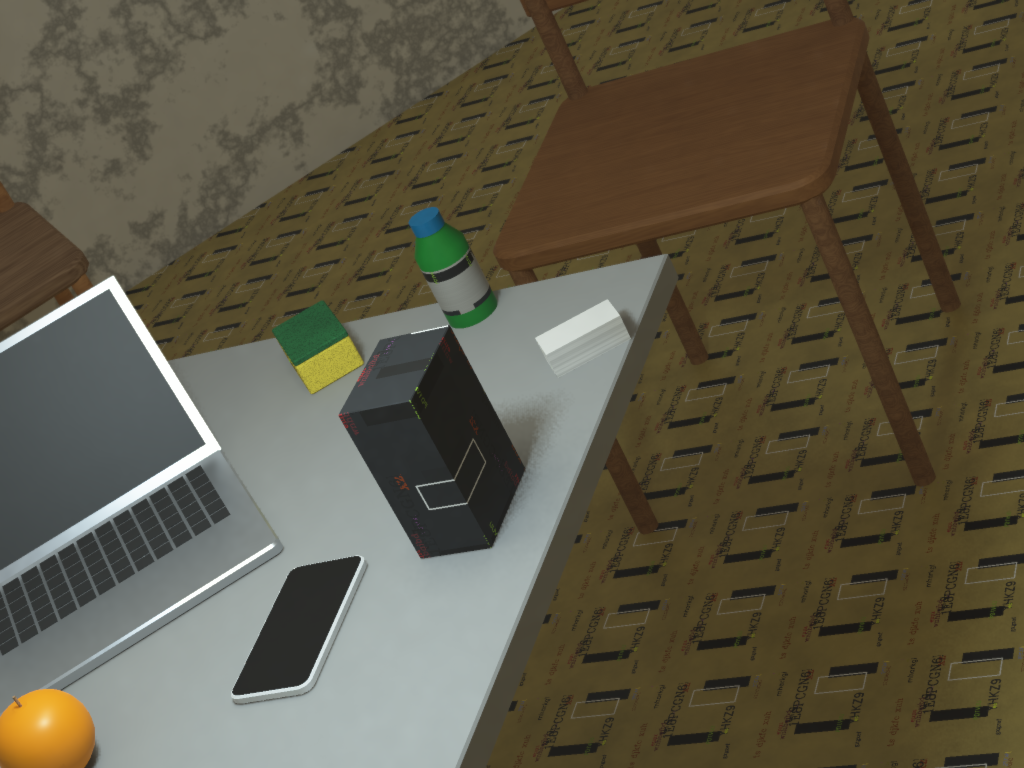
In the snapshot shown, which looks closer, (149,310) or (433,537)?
(433,537)

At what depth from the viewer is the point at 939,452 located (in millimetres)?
2603

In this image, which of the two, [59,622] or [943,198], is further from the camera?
[943,198]

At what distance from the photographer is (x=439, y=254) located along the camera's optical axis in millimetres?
1859

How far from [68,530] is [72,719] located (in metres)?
0.35

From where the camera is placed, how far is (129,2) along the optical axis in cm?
399.2

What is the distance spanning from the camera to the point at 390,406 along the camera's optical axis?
1.52m

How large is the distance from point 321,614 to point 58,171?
2.61 m

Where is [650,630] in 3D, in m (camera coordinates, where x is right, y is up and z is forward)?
(0.172, -0.307, 2.556)

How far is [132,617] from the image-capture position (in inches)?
67.07

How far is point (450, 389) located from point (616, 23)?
276.7 cm

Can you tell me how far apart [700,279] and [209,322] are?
108.2cm

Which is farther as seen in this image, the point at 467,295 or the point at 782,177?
the point at 782,177

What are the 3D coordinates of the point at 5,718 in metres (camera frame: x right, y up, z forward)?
(-0.381, -0.252, 1.548)

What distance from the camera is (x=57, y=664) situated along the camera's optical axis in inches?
66.66

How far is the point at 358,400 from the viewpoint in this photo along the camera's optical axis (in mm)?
1548

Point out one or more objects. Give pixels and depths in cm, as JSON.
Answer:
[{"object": "sponge", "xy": [318, 347], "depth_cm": 190.1}, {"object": "bottle", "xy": [451, 270], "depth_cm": 186.7}]

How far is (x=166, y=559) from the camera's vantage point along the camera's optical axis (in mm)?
1758
